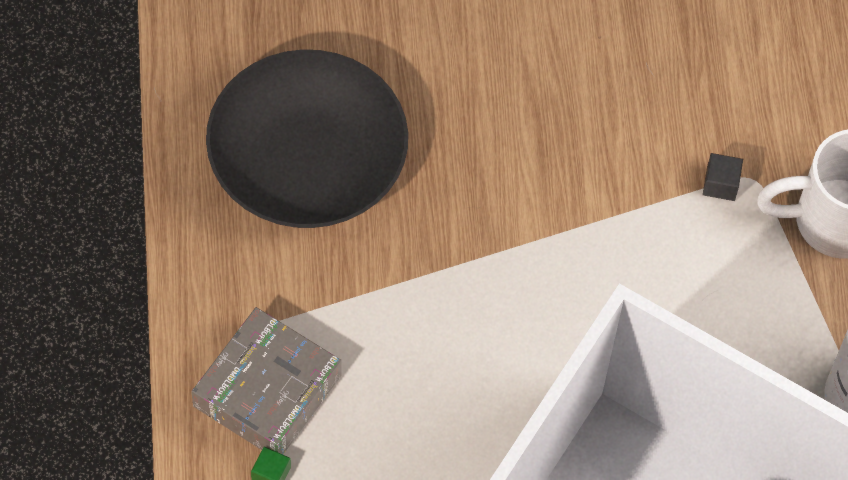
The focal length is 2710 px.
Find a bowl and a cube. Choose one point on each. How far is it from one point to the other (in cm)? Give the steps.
Bowl: at (307, 138), depth ≈ 209.7 cm
Cube: at (722, 177), depth ≈ 206.8 cm
Difference across the image ≈ 31.9 cm
Depth difference = 209.7 - 206.8 = 2.9 cm
Distance = √(difference across the image² + depth difference²) = √(31.9² + 2.9²) = 32.0 cm
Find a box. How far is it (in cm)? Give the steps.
Position in the image: (266, 382)
Opposite edges: (231, 430), (301, 335)
Size in pixels = √((301 - 231)² + (430 - 335)²) = 118 px
True size ≈ 8.6 cm
Distance from the camera = focal length × true size / size in pixels = 2710 × 8.6 / 118 = 197.5 cm
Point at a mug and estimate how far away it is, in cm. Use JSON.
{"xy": [818, 198], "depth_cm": 201.5}
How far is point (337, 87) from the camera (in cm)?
210.5
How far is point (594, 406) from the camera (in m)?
2.01
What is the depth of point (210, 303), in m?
2.04
